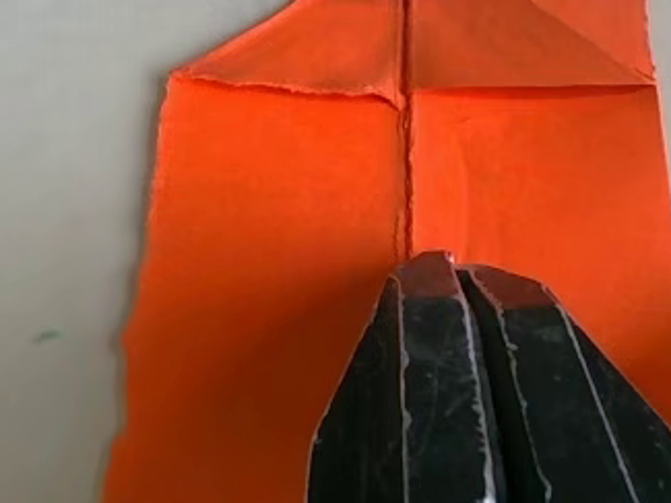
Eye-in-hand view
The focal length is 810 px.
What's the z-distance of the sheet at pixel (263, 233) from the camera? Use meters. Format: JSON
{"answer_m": 0.113}
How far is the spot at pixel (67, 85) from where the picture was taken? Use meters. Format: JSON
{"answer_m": 0.109}
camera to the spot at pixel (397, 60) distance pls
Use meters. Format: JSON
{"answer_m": 0.118}
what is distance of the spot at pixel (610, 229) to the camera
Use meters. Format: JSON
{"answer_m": 0.108}
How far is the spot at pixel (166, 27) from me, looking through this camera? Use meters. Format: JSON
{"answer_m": 0.113}
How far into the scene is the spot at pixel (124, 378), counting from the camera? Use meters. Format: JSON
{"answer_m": 0.103}
